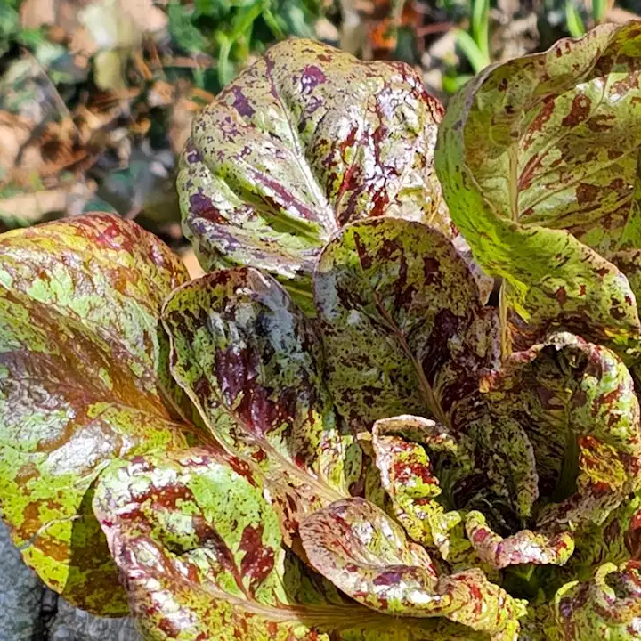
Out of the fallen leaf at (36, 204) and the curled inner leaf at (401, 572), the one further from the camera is the fallen leaf.
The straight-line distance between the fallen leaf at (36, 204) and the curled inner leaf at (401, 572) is 65.8 cm.
